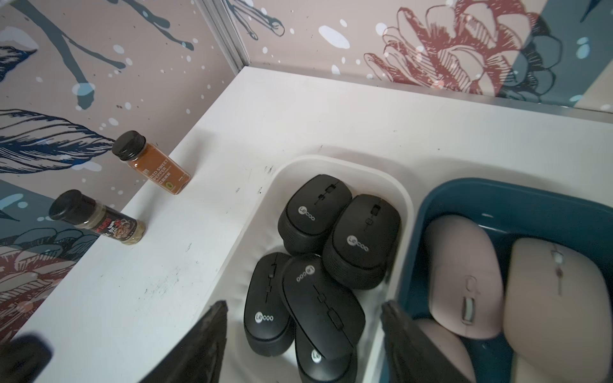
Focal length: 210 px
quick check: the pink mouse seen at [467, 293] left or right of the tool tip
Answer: Right for the pink mouse seen at [467, 293].
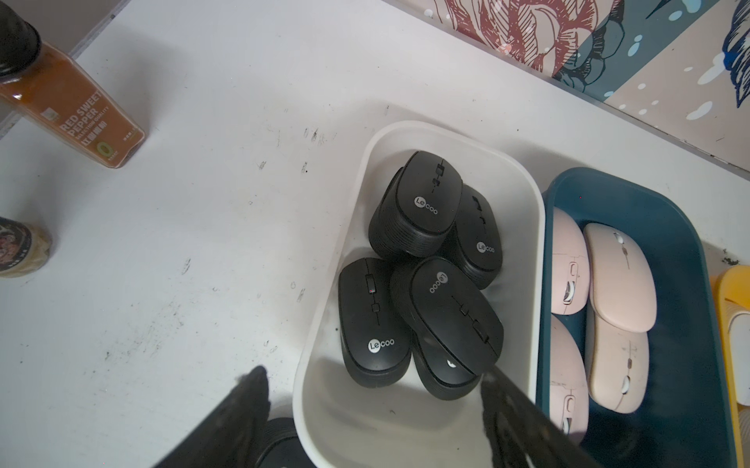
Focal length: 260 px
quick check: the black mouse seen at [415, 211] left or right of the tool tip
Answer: Right for the black mouse seen at [415, 211].
